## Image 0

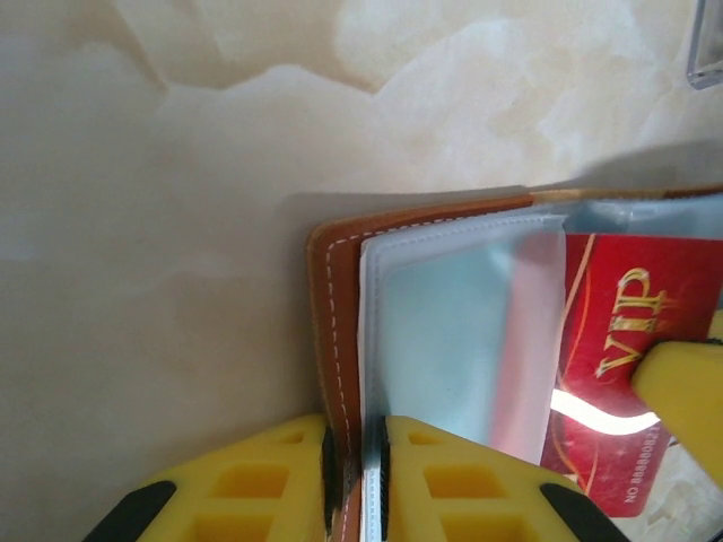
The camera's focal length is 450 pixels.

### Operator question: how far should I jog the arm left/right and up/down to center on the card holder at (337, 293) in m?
0.004 to the left / 0.034 up

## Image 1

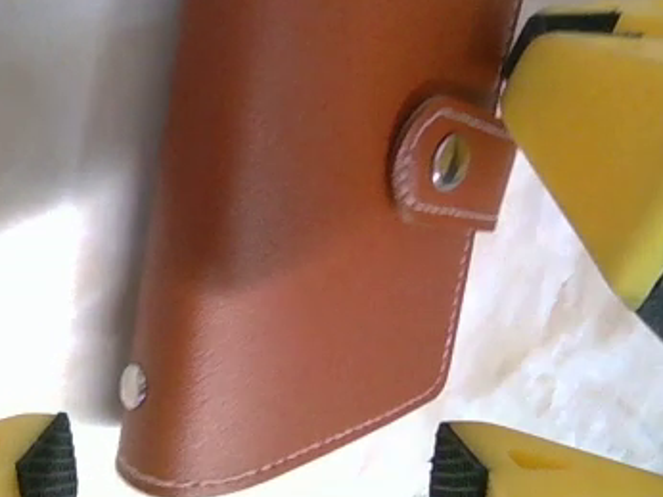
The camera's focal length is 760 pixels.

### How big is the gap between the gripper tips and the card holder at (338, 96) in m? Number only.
0.051

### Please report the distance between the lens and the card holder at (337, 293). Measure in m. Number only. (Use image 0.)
0.079

